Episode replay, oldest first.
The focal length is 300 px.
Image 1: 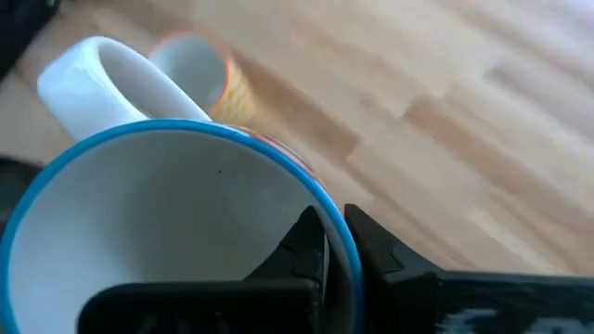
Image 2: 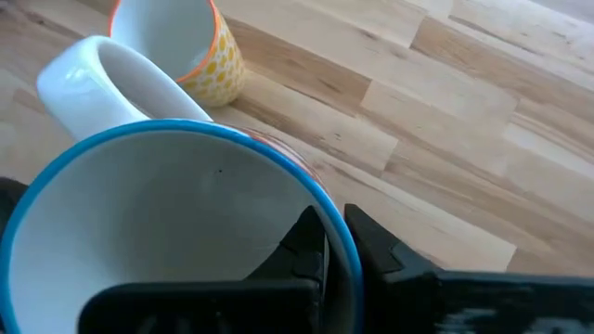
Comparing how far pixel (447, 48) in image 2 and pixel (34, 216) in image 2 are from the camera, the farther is pixel (447, 48) in image 2.
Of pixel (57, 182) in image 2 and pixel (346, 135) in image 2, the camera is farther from pixel (346, 135) in image 2.
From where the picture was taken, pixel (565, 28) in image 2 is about 29 centimetres away.
